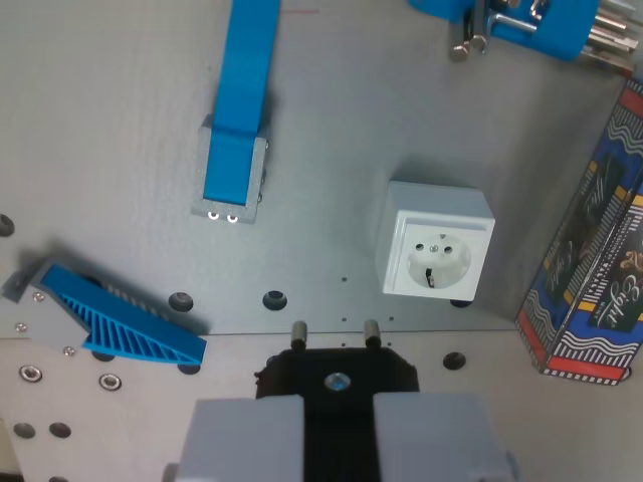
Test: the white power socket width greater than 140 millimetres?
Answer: no
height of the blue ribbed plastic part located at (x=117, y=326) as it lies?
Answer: around 34 millimetres
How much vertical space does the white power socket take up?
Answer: around 52 millimetres
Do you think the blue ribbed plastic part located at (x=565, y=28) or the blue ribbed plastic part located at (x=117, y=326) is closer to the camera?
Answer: the blue ribbed plastic part located at (x=565, y=28)
